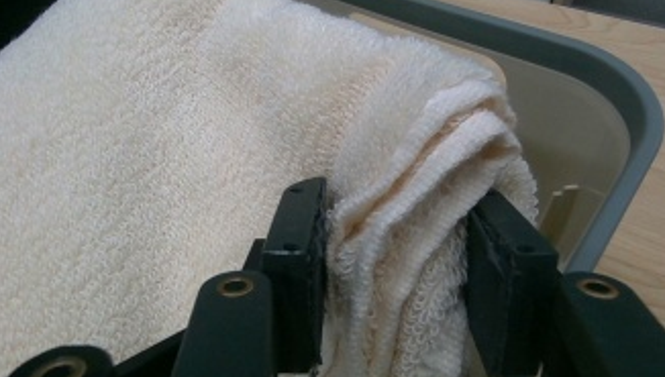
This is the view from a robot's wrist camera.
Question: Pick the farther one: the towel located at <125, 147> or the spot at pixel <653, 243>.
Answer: The spot at pixel <653, 243>.

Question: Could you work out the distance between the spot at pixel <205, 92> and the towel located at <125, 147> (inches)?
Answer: About 1.3 inches.

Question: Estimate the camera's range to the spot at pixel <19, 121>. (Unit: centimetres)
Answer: About 16.8 centimetres.

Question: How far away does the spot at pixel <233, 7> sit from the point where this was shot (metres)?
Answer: About 0.154 metres.

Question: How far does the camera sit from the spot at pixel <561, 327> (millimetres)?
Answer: About 65 millimetres.

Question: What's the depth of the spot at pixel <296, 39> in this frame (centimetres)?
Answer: About 13.2 centimetres.

